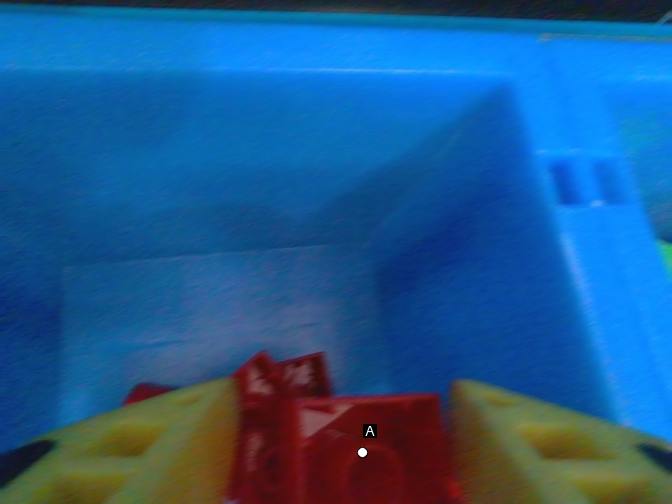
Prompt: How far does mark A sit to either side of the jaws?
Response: Probably 4 mm right.

